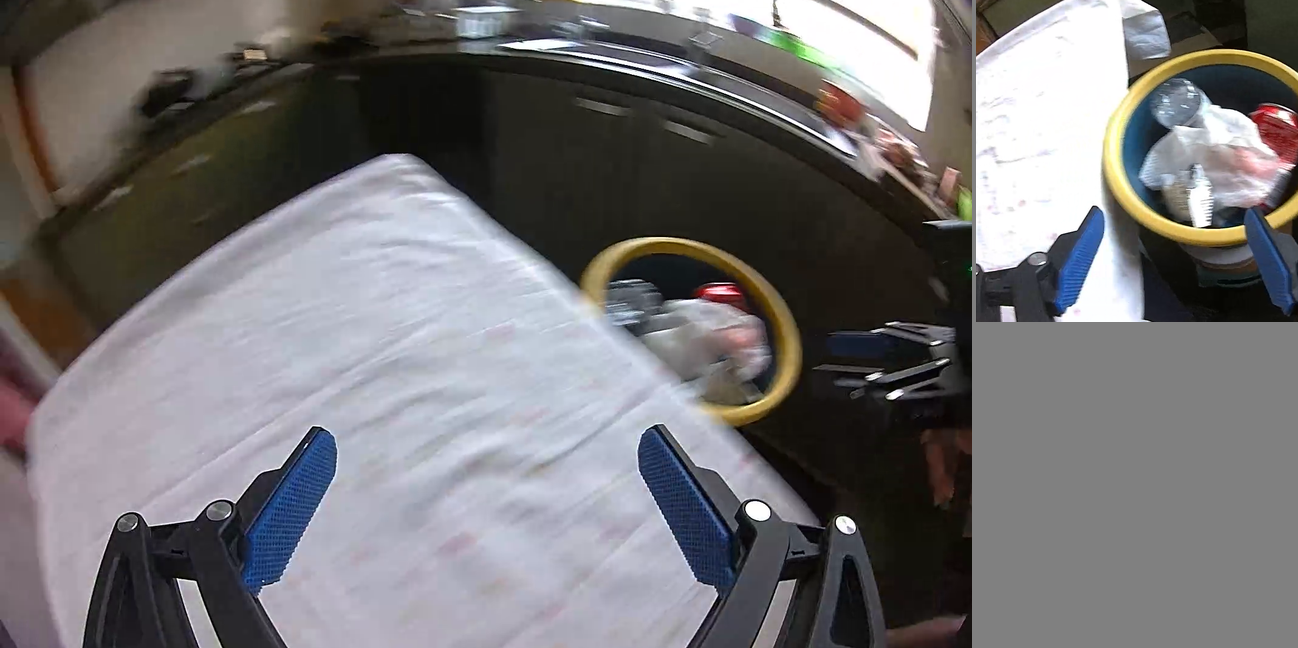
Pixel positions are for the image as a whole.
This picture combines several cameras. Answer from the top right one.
**Question:** will need to grip the bottle at (1177, 103), how wide is it
Measure in inches.
**Answer:** 2.4 in

